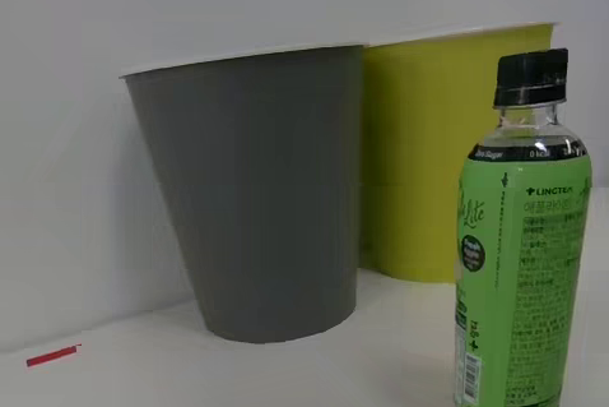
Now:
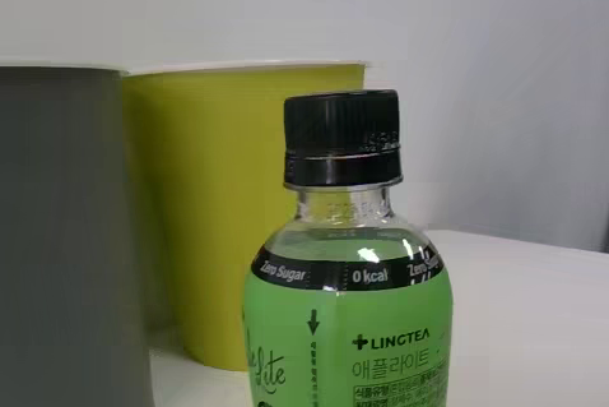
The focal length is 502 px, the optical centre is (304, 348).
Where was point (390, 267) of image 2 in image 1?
[552, 149]
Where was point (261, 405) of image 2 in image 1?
[465, 237]
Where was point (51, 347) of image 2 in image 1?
[309, 235]
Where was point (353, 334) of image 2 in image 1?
[526, 186]
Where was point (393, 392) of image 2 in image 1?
[547, 223]
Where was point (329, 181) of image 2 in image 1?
[520, 102]
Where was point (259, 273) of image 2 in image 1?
[473, 157]
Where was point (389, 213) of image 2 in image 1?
[555, 121]
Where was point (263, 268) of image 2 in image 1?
[476, 154]
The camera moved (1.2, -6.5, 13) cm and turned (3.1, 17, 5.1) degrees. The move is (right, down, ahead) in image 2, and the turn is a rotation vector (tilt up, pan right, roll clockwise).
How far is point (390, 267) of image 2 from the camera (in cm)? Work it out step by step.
Match in image 1: (552, 149)
Lens distortion: small
Without the rotation = (552, 149) rotated by (-3.1, -17, -5.1) degrees = (368, 183)
Shift in y = 183 - 267 = -84 px
Pixels from centre = 183 - 348 = -165 px
Depth = (focal length * move down - pixels from centre * move ahead) / shift = (502 * (-6.5) - (-165) * 13) / (-84) = (-3263 - (-2145)) / (-84) = -1118 / (-84) = 13.3 cm
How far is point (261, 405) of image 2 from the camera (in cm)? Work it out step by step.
Match in image 1: (465, 237)
Lens distortion: small
Without the rotation = (465, 237) rotated by (-3.1, -17, -5.1) degrees = (302, 263)
Shift in y = 263 - 405 = -142 px
Pixels from centre = 263 - 348 = -85 px
Depth = (focal length * move down - pixels from centre * move ahead) / shift = (502 * (-6.5) - (-85) * 13) / (-142) = (-3263 - (-1105)) / (-142) = -2158 / (-142) = 15.2 cm
